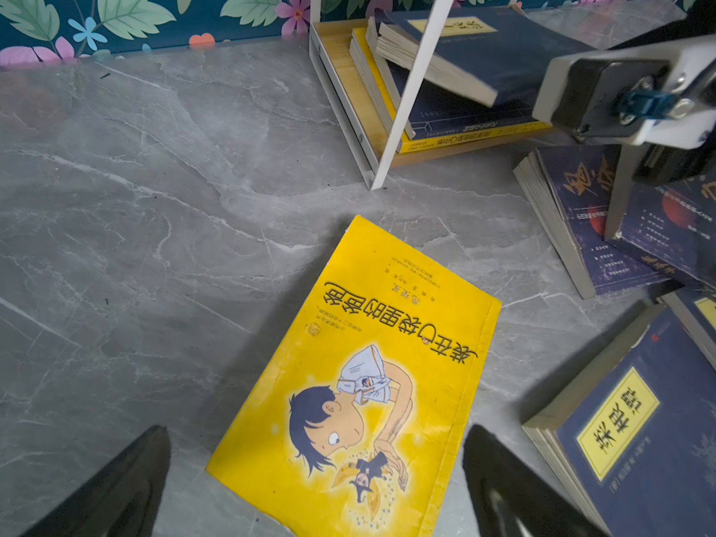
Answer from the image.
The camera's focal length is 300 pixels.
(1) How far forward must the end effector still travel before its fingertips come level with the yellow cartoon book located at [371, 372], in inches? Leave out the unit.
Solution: 4.1
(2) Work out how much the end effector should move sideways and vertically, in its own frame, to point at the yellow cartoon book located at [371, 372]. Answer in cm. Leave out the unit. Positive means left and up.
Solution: -4.1, -7.3
